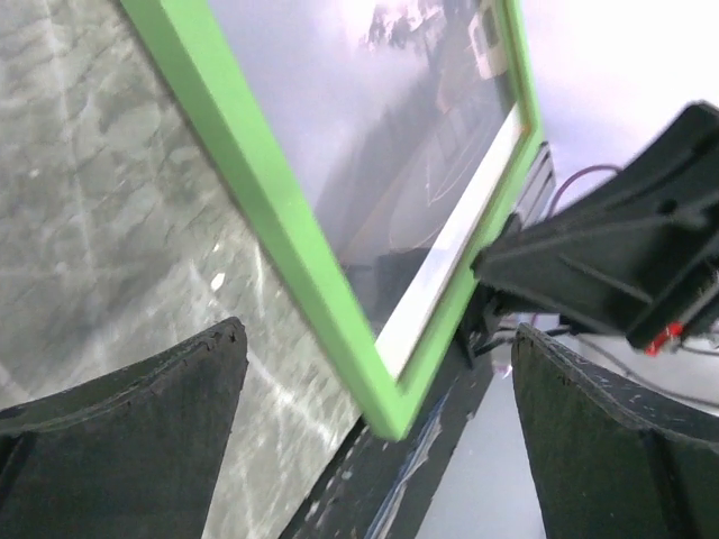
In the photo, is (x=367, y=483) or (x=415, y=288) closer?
(x=367, y=483)

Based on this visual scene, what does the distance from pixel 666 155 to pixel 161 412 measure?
0.21 m

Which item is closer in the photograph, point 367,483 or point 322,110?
point 322,110

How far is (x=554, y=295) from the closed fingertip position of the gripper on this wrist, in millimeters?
105

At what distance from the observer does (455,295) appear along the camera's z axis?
0.40m

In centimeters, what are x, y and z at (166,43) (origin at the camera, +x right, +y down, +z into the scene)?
(-7.2, -8.5, 18.8)

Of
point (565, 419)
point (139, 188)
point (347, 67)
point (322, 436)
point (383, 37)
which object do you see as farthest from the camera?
point (383, 37)

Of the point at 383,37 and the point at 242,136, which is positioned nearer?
the point at 242,136

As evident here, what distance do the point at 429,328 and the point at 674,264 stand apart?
0.19 m

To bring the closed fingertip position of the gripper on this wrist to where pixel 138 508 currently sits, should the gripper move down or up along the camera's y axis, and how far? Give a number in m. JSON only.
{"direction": "down", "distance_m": 0.025}

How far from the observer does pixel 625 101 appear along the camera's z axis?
0.60 m

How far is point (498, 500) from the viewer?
0.50 metres

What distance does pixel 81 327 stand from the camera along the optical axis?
0.595 ft

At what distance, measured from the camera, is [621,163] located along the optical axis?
64.5 centimetres

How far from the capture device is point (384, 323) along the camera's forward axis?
0.33 m

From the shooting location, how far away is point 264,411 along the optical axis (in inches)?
9.85

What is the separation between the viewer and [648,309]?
8.22 inches

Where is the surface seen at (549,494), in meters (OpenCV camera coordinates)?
(0.044, 0.052, 0.108)

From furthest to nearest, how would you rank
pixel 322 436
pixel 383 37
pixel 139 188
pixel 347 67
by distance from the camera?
pixel 383 37
pixel 347 67
pixel 322 436
pixel 139 188

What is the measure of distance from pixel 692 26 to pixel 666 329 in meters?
0.50

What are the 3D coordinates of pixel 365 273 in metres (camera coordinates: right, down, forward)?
(0.005, 0.003, 0.319)

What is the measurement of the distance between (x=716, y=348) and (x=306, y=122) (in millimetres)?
731

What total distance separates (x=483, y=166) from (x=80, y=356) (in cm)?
40.3

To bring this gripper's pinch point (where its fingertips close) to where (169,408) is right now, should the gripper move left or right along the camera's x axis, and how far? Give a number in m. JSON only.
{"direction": "left", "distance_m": 0.045}

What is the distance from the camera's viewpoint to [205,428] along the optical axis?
12.0 cm

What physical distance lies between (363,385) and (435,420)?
12.7 cm

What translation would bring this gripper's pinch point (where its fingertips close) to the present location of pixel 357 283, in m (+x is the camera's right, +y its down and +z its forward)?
(-0.006, -0.009, 0.161)
